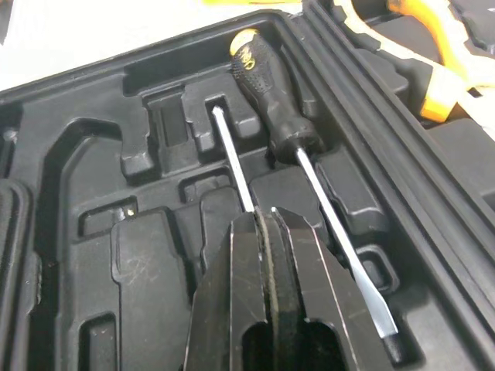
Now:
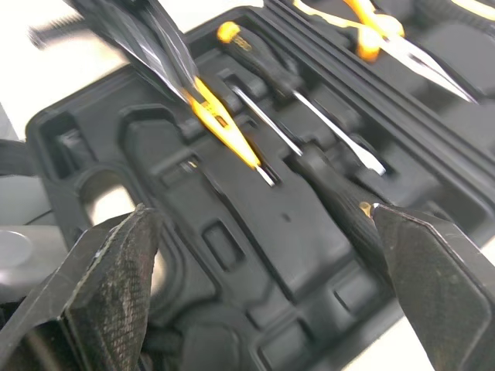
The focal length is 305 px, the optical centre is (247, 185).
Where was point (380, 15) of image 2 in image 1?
[477, 55]
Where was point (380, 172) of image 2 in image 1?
[383, 333]
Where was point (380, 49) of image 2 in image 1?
[456, 106]
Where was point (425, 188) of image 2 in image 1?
out of view
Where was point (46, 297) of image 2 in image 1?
on the gripper
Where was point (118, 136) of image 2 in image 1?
[53, 150]
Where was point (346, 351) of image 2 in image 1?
out of view
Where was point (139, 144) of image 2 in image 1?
[78, 166]
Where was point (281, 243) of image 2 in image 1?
out of view
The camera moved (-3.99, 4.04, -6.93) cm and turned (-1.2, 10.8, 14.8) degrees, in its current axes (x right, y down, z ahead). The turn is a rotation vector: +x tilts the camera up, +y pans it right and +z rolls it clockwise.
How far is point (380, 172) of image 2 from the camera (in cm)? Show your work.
Same point in image 1: (383, 333)
Lens distortion: small
Corrected for the turn = (383, 333) rotated by (1.2, -10.8, -14.8) degrees = (347, 286)
Disparity in y = 286 - 172 = 114 px
Pixels from centre = 286 - 185 = 101 px
Depth = (focal length * move down - pixels from centre * move ahead) / disparity = (305 * 4.04 - 101 * (-6.93)) / 114 = (1232.2 - (-699.93)) / 114 = 1932.13 / 114 = 16.9 cm
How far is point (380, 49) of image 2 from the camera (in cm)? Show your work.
Same point in image 1: (456, 106)
Lens distortion: small
Corrected for the turn = (456, 106) rotated by (1.2, -10.8, -14.8) degrees = (358, 67)
Disparity in x = 358 - 380 = -22 px
Pixels from centre = 358 - 247 = 111 px
Depth = (focal length * move right - pixels from centre * move ahead) / disparity = (305 * (-3.99) - 111 * (-6.93)) / (-22) = (-1216.95 - (-769.23)) / (-22) = -447.72 / (-22) = 20.4 cm
